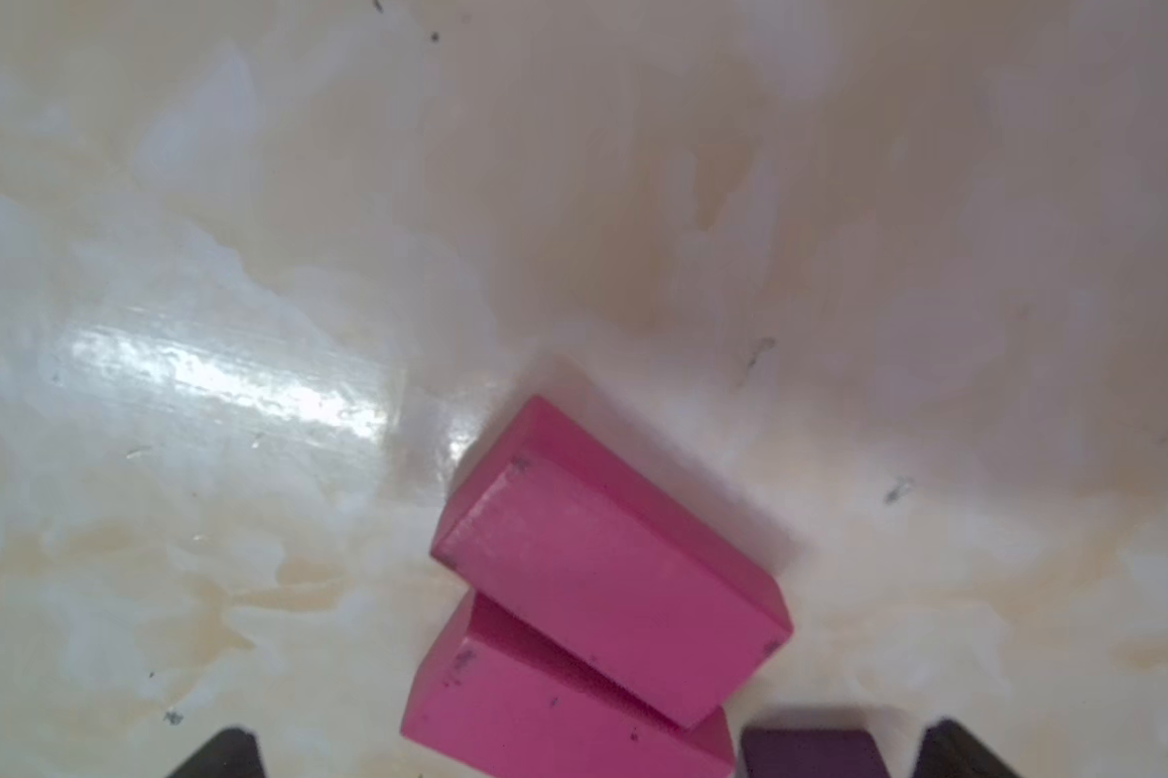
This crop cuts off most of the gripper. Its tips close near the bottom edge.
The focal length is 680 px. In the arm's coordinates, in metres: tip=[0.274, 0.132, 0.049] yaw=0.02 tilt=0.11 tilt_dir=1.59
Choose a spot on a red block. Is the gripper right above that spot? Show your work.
Red block: pixel (508, 702)
Spot straight below the gripper: (581, 629)
Error right in the image ~ -0.013 m
Error up in the image ~ -0.016 m
Image right, in the arm's axes = (cos(yaw), sin(yaw)) = (cos(0.02), sin(0.02)) = (1.000, 0.020)
Image up, in the arm's axes = (-sin(yaw), cos(yaw)) = (-0.020, 1.000)
Move = error right * image right + error up * image up = -0.013 * (1.000, 0.020) + (-0.016) * (-0.020, 1.000) = (-0.013, -0.016) m
New position = tip + move = (0.274, 0.132) + (-0.013, -0.016) = (0.261, 0.116) m
Length of the move = sqrt((-0.013)**2 + (-0.016)**2) = 0.021 m
Lined up (within 0.02 m)? 0.021 >= 0.02, so no
